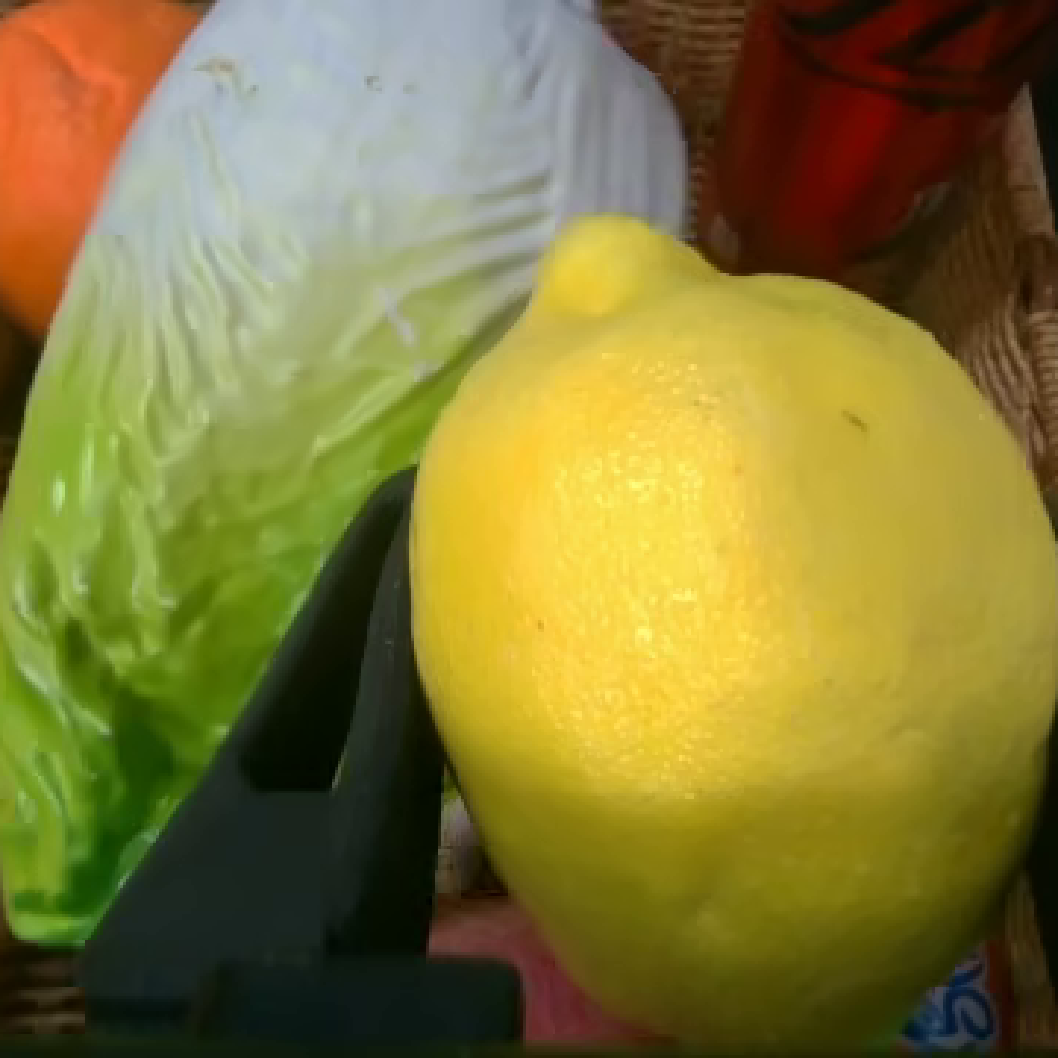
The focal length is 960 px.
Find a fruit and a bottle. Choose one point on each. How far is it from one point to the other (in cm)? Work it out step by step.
Fruit: pixel (739, 562), depth ≈ 7.7 cm
Bottle: pixel (880, 83), depth ≈ 17.8 cm
Offset across the image ≈ 9.5 cm
Depth offset = 17.8 - 7.7 = 10.1 cm
Total distance = √(offset across the image² + depth offset²) = √(9.5² + 10.1²) = 13.9 cm
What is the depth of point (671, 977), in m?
0.090
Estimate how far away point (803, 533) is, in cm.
7.8
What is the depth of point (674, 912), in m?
0.085
